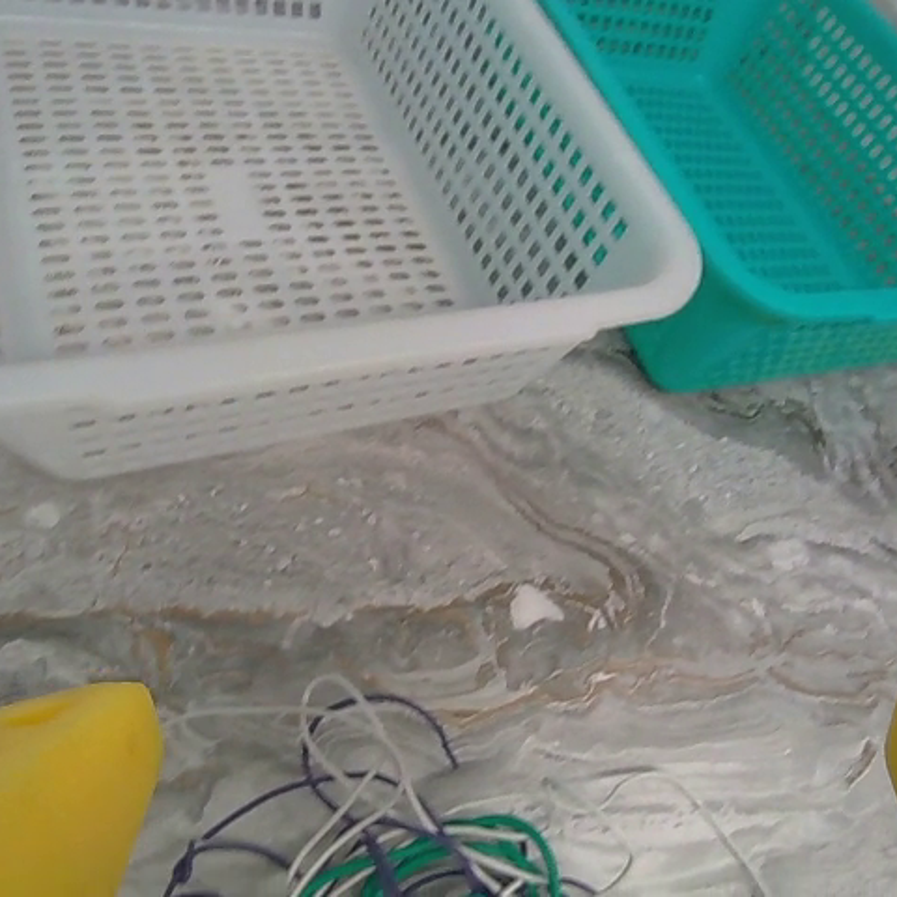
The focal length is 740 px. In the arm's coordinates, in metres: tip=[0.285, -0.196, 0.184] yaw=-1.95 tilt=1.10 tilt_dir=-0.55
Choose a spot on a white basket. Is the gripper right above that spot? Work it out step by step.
White basket: pixel (210, 225)
Where the gripper would land: (369, 860)
Error right in the picture ~ -0.101 m
Error up in the picture ~ 0.255 m
Picture right, in the arm's axes = (cos(yaw), sin(yaw)) = (cos(-1.95), sin(-1.95)) = (-0.370, -0.929)
Picture up, in the arm's axes = (-sin(yaw), cos(yaw)) = (0.929, -0.370)
Move = error right * picture right + error up * picture up = -0.101 * (-0.370, -0.929) + 0.255 * (0.929, -0.370) = (0.274, -0.001) m
Target = tip + move = (0.285, -0.196) + (0.274, -0.001) = (0.559, -0.197) m
Distance to move = sqrt(0.274**2 + (-0.001)**2) = 0.274 m
Lined up (within 0.02 m)? 0.274 >= 0.02, so no
